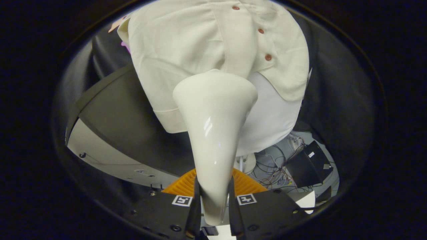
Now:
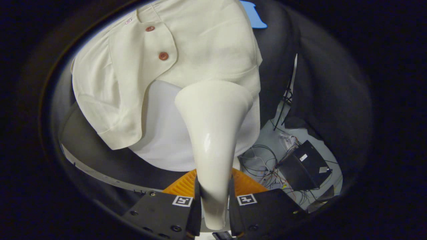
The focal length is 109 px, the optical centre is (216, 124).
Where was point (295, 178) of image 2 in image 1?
[301, 174]
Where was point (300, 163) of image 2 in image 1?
[309, 159]
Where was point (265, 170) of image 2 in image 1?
[275, 166]
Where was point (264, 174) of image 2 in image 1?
[273, 171]
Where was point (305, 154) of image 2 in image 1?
[313, 152]
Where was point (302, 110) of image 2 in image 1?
[309, 116]
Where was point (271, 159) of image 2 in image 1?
[280, 157]
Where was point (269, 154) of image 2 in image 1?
[278, 152]
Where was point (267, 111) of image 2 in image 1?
hidden
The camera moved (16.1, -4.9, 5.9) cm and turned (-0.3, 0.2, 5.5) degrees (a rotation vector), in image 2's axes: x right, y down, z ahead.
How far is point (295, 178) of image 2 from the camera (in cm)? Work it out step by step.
In image 1: (301, 174)
Lens distortion: too large to triangulate
Depth by eye ≈ 50.2 cm
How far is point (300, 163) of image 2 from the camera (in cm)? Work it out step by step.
In image 1: (309, 159)
Lens distortion: too large to triangulate
Depth by eye ≈ 42.3 cm
